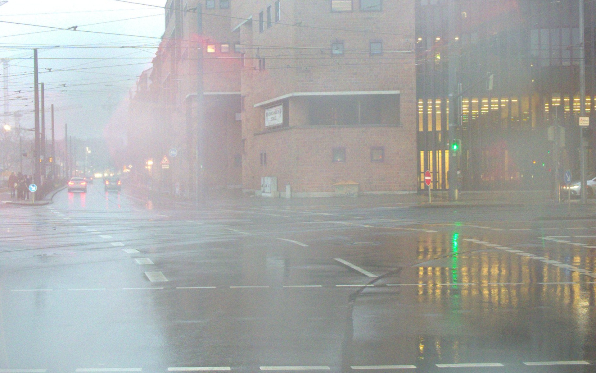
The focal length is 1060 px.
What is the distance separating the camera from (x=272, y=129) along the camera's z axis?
252 feet

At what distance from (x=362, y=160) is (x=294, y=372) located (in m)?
58.7

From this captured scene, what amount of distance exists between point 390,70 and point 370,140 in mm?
4508

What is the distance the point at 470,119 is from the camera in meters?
58.1

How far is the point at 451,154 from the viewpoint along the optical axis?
6621 cm

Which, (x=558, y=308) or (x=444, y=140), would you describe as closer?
(x=558, y=308)

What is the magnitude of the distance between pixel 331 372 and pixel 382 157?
5868 centimetres

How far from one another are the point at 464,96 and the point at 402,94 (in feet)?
33.2

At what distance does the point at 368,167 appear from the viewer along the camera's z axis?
218 feet

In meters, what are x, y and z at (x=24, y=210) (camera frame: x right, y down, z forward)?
(-14.58, 1.49, 57.02)

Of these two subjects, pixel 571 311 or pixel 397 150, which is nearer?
pixel 571 311

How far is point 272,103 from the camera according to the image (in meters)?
75.4

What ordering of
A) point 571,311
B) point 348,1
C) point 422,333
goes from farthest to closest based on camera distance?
point 348,1 → point 571,311 → point 422,333

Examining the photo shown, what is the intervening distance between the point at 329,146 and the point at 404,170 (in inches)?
192

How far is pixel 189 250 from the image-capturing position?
260 ft

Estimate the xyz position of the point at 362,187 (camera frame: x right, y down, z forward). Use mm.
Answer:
(4089, 299, 65198)

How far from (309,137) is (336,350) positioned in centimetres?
5809

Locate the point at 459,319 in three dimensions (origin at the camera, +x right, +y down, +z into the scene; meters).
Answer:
(1.68, 1.39, 10.91)

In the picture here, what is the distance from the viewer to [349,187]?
65184 millimetres

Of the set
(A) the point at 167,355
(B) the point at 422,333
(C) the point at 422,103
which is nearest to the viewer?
(A) the point at 167,355

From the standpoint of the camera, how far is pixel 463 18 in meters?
58.5

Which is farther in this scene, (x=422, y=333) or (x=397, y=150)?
(x=397, y=150)

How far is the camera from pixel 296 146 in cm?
6810
